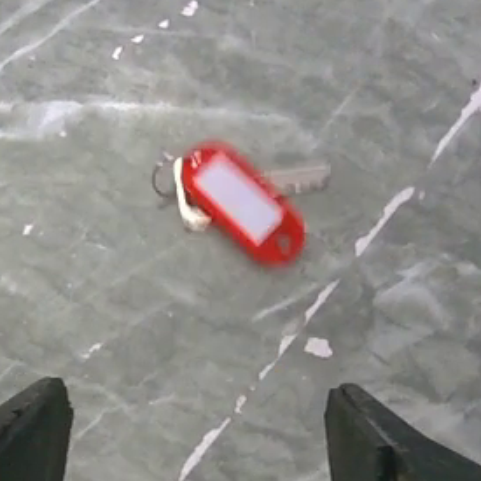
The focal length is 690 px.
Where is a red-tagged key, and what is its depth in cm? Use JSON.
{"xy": [230, 189], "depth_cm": 22.7}
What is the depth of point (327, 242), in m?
0.231
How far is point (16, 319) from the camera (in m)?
0.228
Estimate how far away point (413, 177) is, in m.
0.234
